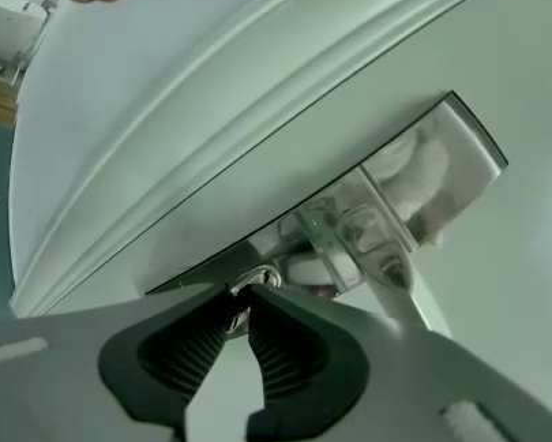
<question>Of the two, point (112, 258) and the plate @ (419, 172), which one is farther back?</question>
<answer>point (112, 258)</answer>
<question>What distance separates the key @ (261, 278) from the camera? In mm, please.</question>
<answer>approx. 147mm</answer>
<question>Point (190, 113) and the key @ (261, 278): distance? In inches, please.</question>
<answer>approx. 5.9in</answer>
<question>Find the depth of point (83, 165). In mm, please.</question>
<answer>approx. 211mm</answer>
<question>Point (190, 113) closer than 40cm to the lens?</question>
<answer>yes</answer>
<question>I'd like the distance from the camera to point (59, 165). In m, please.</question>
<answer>approx. 0.213m</answer>
